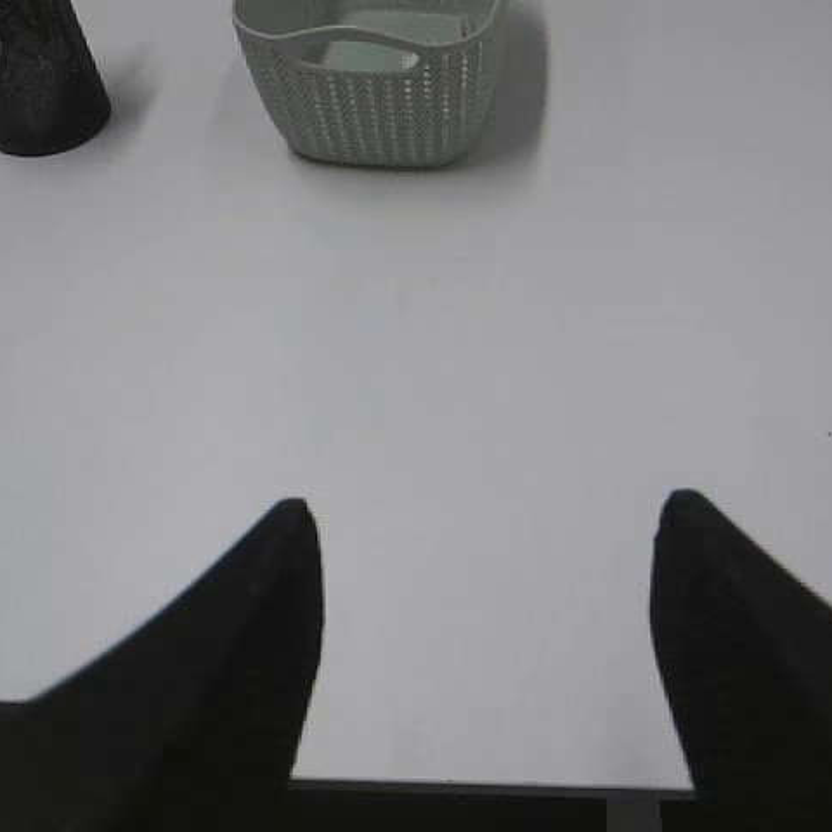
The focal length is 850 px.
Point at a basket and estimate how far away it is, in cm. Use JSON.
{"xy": [373, 77], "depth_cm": 45.6}
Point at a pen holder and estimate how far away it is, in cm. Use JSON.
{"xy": [18, 70], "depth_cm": 48.4}
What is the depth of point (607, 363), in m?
0.42
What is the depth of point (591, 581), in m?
0.35
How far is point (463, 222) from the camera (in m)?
0.49
